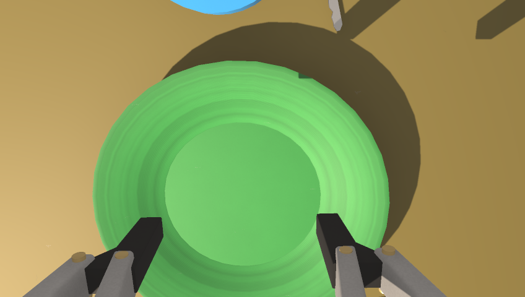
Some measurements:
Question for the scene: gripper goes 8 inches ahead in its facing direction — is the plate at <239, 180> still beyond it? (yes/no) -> No.
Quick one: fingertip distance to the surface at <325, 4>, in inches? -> 5.7 inches.
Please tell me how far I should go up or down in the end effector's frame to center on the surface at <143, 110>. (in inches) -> 1.5 inches up.
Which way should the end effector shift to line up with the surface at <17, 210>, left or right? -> Left.
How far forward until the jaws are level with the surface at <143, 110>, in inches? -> 2.9 inches.
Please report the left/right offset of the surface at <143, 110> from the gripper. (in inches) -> 2.4 inches left.
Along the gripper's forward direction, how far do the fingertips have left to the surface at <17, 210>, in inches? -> 3.9 inches.
